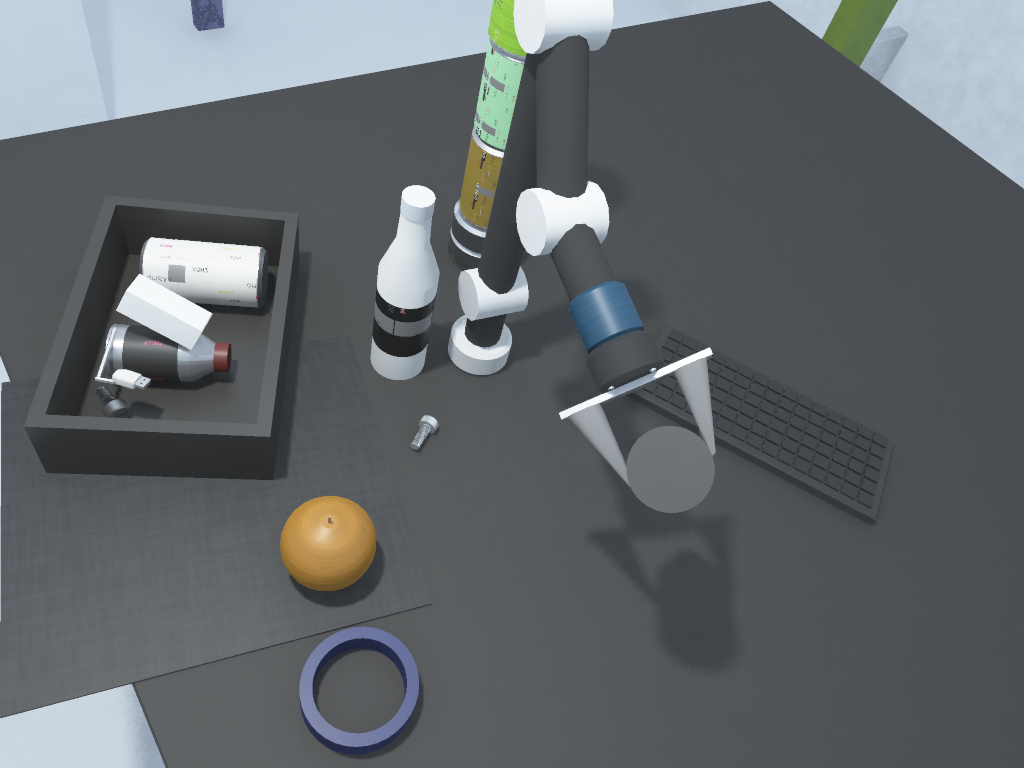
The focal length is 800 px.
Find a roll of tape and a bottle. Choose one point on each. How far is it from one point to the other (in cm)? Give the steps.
Roll of tape: pixel (337, 647), depth ~ 67.3 cm
Bottle: pixel (406, 291), depth ~ 77.2 cm
Difference across the image ~ 31.3 cm
Depth difference = 77.2 - 67.3 = 9.9 cm
Total distance = sqrt(difference across the image**2 + depth difference**2) = sqrt(31.3**2 + 9.9**2) = 32.8 cm
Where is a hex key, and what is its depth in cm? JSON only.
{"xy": [105, 359], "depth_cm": 75.2}
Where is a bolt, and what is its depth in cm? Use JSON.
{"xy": [425, 428], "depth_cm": 83.0}
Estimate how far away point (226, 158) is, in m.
1.047
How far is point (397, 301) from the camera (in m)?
0.784
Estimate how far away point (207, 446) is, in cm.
72.0
